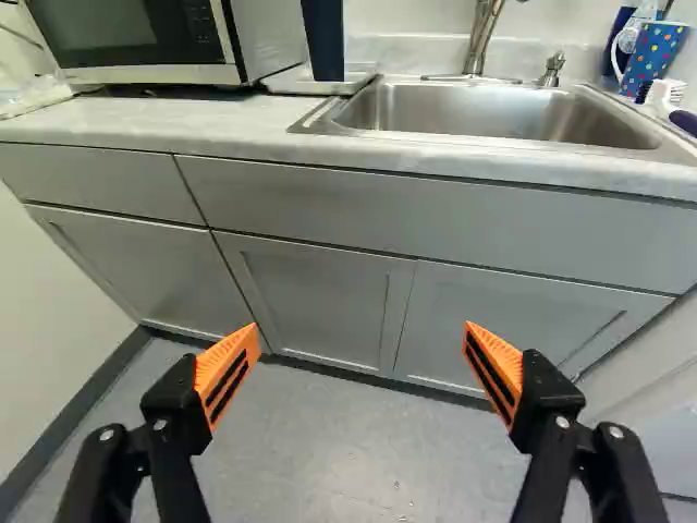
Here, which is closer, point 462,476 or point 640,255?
point 640,255

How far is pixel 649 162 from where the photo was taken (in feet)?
1.048

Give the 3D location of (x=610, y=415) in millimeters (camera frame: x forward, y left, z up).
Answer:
(559, -556, -317)

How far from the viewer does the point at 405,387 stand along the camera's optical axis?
3.153 ft

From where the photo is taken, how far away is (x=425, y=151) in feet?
1.176

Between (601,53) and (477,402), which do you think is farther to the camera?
(477,402)

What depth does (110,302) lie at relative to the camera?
0.952 meters

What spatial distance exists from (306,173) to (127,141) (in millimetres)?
334

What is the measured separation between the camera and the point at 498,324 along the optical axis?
22.94 inches

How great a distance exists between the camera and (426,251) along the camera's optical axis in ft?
1.564

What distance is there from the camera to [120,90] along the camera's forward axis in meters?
0.647

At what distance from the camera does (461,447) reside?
830 millimetres

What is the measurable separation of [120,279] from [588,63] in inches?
59.28

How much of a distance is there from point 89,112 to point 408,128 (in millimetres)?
748

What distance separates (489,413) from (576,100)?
0.950 meters

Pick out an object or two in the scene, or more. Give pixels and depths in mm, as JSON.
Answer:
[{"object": "counter", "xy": [153, 122], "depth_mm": 464}]

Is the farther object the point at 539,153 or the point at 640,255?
the point at 640,255

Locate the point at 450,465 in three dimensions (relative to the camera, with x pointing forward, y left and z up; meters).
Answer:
(0.795, -0.282, -0.596)
